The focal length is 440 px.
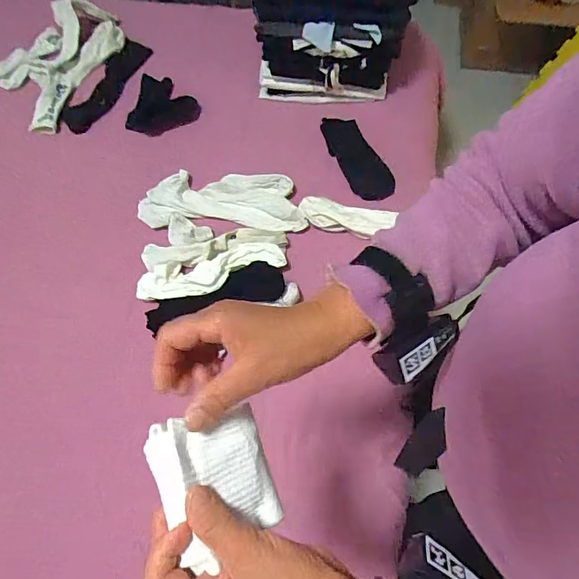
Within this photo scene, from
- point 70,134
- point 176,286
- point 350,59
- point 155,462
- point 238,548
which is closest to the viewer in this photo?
point 238,548

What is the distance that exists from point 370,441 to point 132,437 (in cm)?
42.6

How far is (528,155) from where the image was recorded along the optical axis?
291 mm

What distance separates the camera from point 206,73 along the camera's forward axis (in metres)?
0.93

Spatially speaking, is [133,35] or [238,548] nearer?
[238,548]

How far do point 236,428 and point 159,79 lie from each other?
0.90m

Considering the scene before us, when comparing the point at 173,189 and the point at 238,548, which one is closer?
the point at 238,548

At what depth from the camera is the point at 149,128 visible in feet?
3.18

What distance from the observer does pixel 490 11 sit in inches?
52.01

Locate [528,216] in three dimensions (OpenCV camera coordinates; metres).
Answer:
(0.174, -0.053, 0.320)

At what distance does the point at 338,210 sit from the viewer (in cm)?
82.6

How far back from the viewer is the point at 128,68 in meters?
1.00

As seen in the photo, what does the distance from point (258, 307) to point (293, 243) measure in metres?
0.53

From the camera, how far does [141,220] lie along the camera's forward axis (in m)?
0.85

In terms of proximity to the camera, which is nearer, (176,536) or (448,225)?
(176,536)

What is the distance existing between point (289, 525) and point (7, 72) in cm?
106.3

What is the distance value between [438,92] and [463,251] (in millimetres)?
866

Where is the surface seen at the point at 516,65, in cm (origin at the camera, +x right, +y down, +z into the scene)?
(72.5, -71.5, 140.1)

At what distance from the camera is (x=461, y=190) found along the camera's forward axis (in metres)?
0.34

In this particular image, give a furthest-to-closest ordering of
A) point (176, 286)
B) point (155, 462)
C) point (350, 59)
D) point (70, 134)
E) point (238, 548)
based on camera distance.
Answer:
point (70, 134) → point (350, 59) → point (176, 286) → point (155, 462) → point (238, 548)

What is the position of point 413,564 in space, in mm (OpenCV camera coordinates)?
(159, 351, 561)

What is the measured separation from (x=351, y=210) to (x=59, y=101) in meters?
0.67

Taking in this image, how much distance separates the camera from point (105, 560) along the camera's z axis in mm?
726
